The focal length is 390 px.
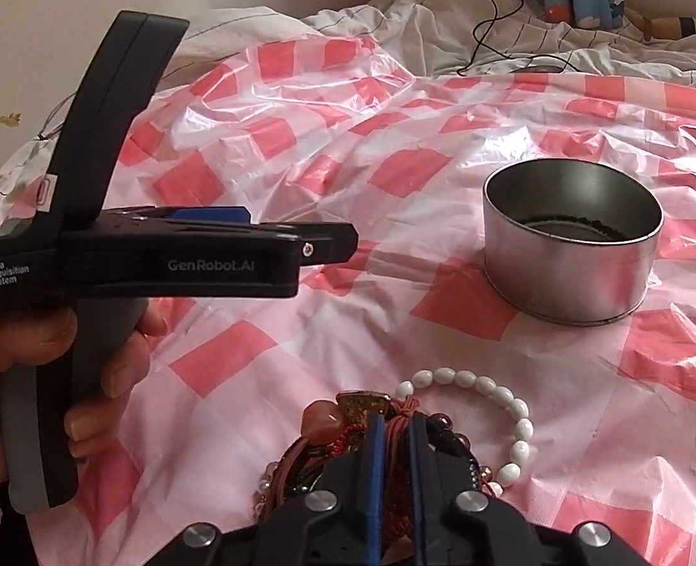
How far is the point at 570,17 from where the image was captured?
23.49 inches

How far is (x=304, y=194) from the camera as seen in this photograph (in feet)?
1.201

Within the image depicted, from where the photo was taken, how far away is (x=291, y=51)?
459 mm

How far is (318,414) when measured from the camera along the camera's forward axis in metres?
0.141

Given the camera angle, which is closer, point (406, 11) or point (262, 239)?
point (262, 239)

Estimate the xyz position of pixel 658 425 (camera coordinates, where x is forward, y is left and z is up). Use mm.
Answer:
(111, -122, -53)

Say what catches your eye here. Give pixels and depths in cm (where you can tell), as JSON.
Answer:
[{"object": "tin", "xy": [571, 241], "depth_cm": 14.4}, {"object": "white bead bracelet", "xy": [496, 406]}, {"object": "black cable", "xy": [502, 11]}, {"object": "bracelets", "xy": [355, 444]}]

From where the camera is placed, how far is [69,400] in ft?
0.439

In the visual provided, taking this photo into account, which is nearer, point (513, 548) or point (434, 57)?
point (513, 548)

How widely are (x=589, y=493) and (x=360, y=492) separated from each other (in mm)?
93

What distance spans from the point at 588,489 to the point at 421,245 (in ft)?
0.581

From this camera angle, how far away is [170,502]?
146 mm

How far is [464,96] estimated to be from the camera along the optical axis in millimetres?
493

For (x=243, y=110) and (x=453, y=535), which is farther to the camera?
(x=243, y=110)

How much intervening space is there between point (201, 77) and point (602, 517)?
536mm

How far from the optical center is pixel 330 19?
575 millimetres

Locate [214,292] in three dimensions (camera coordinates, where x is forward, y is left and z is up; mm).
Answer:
(114, 40, -2)

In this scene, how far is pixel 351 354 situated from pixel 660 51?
0.814 metres
